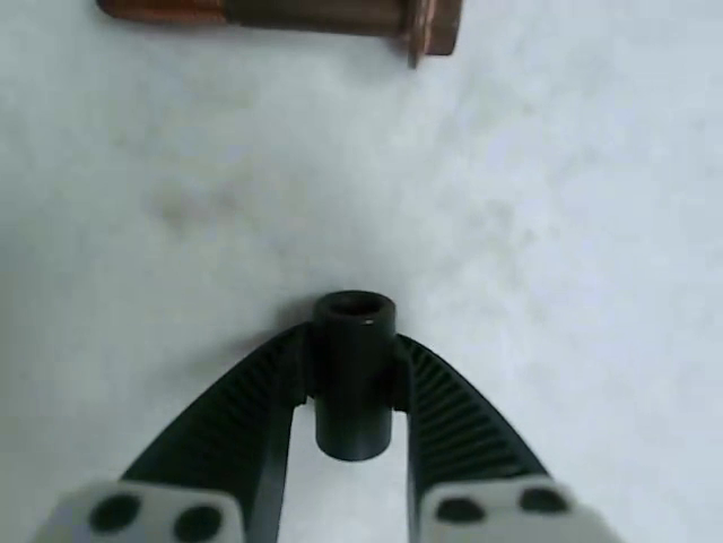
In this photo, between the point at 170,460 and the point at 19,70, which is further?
the point at 19,70

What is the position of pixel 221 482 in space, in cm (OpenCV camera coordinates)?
(-2.4, 3.4, 8.3)

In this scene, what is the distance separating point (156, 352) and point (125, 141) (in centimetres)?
5.2

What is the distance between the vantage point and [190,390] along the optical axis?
133 mm

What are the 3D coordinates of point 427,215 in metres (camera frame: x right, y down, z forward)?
(0.014, -0.014, 0.129)

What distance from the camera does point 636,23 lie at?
0.122 metres

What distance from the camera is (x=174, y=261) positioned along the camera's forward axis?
0.416ft

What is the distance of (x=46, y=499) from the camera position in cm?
13.4

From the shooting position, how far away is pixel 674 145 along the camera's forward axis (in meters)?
0.129

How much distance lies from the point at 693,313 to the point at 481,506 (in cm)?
9.6

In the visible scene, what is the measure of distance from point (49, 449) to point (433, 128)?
0.127 meters

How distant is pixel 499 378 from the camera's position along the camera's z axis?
5.47 inches

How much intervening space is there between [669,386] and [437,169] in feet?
0.291

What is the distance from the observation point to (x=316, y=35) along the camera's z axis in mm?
119

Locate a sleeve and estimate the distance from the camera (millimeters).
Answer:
(355, 329), 116 millimeters

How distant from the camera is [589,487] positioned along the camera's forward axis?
0.146 metres

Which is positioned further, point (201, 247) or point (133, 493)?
point (201, 247)

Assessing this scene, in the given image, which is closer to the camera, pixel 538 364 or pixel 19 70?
pixel 19 70
